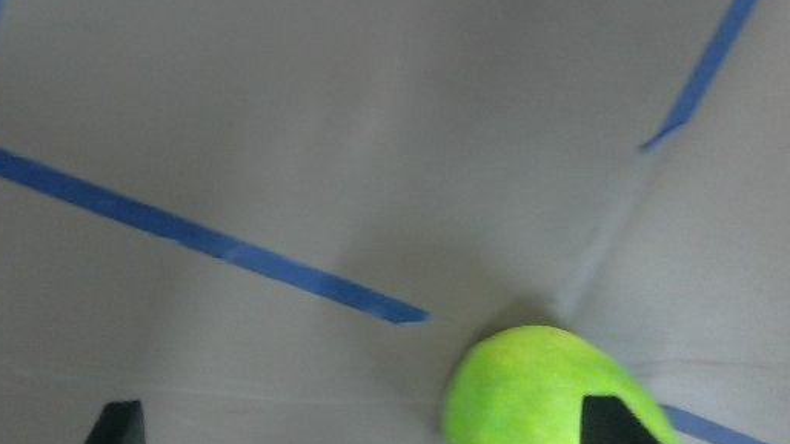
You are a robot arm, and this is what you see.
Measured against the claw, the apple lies right.
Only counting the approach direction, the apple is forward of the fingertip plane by 91 mm.
